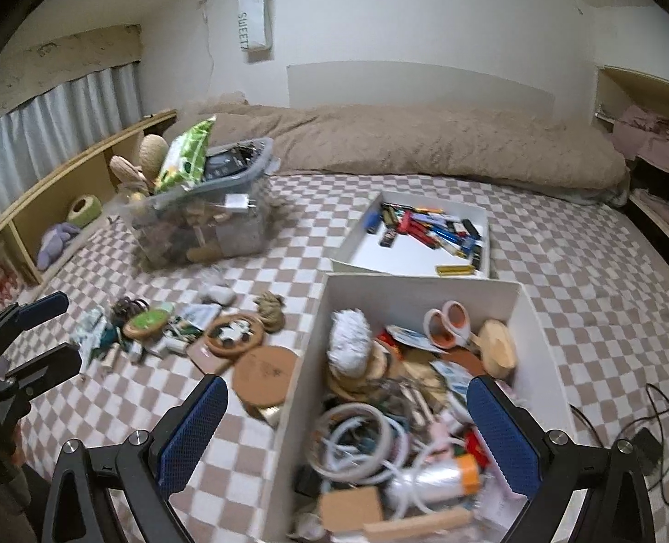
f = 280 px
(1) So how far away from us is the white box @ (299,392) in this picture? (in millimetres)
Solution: approximately 244 millimetres
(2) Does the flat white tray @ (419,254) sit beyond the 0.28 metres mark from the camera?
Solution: yes
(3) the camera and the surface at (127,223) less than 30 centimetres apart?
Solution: no
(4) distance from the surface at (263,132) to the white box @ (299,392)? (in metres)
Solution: approximately 0.992 metres
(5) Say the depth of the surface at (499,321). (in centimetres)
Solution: approximately 34.8 centimetres
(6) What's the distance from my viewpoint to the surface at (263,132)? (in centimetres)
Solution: approximately 96.3 centimetres
